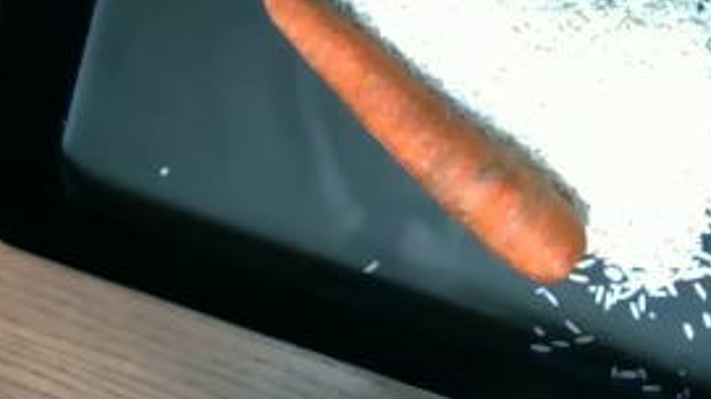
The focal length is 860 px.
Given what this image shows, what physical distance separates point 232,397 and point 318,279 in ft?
0.187

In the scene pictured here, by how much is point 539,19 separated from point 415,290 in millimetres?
102

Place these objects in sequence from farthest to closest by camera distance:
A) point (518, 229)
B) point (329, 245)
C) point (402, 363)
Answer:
1. point (329, 245)
2. point (402, 363)
3. point (518, 229)

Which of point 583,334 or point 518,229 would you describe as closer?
point 518,229

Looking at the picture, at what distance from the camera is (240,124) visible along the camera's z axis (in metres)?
0.305

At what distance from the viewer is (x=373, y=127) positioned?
27.9 centimetres

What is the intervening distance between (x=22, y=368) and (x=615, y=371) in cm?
22.1

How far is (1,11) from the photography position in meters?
0.282

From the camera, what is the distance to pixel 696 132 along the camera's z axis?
26.8 cm

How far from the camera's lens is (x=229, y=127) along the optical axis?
306 millimetres

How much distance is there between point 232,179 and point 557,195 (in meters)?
0.114

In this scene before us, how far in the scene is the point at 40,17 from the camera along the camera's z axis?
0.296m

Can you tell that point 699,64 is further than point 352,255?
No

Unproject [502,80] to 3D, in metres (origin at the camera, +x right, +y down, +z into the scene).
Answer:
(0.050, -0.040, 0.280)

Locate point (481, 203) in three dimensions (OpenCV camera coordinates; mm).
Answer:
(40, 1, 265)

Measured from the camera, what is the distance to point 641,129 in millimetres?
272

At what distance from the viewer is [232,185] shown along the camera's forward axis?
30.9 centimetres

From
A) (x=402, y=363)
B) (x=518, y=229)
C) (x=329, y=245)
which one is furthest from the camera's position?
(x=329, y=245)

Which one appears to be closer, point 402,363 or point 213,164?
point 402,363

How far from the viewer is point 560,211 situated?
0.270 meters

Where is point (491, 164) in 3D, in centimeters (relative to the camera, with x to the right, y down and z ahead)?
(4.4, -1.1, 26.8)

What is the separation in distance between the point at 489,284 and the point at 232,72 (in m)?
0.115

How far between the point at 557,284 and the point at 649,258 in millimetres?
32
